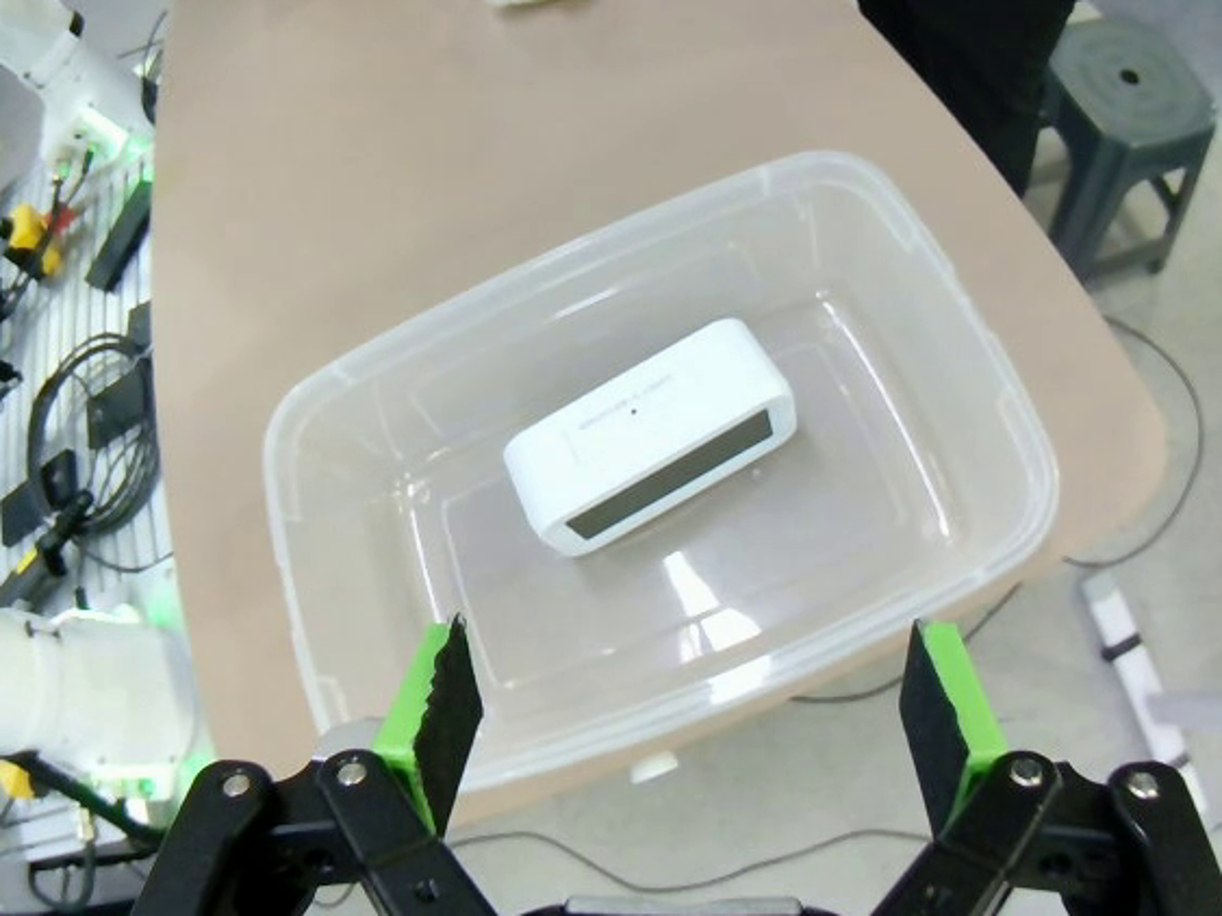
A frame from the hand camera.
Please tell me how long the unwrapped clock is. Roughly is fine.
The actual length of the unwrapped clock is close to 13 centimeters.
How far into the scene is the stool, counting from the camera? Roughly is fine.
From the viewpoint of this photo, the stool is 97 centimeters away.
